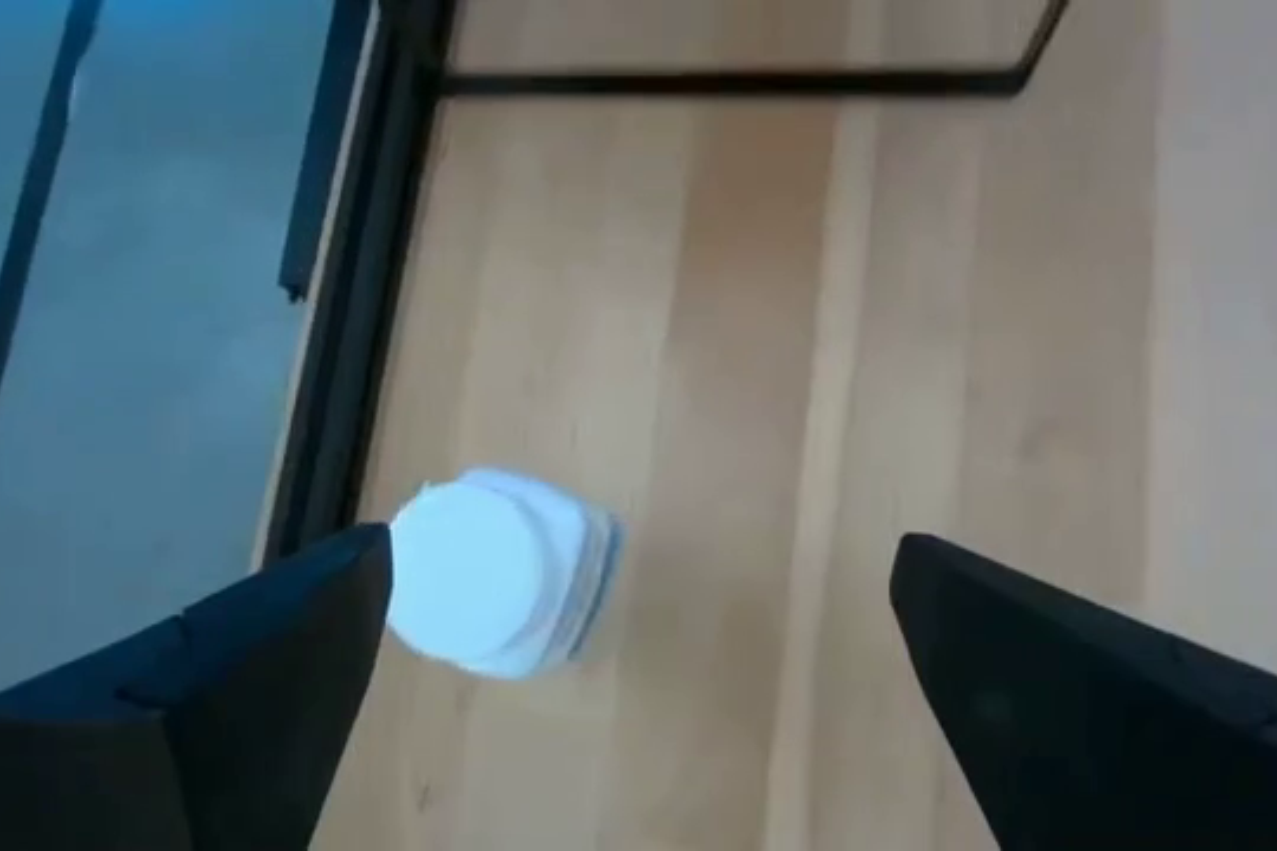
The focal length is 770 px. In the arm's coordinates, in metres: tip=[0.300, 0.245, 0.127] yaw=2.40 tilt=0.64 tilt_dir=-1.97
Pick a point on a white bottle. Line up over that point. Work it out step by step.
White bottle: at (507, 547)
Where the gripper would land: (714, 597)
Offset right in the image ≈ -0.039 m
Offset up in the image ≈ 0.008 m
Image right, in the arm's axes = (cos(yaw), sin(yaw)) = (cos(2.40), sin(2.40)) = (-0.737, 0.675)
Image up, in the arm's axes = (-sin(yaw), cos(yaw)) = (-0.675, -0.737)
Move = offset right × image right + offset up × image up = -0.039 × (-0.737, 0.675) + 0.008 × (-0.675, -0.737) = (0.023, -0.032) m
New position = tip + move = (0.300, 0.245) + (0.023, -0.032) = (0.323, 0.213) m
Length of the move = √(0.023² + (-0.032)²) = 0.039 m
Lined up to begin with (within 0.02 m)? 0.039 ≥ 0.02, so no
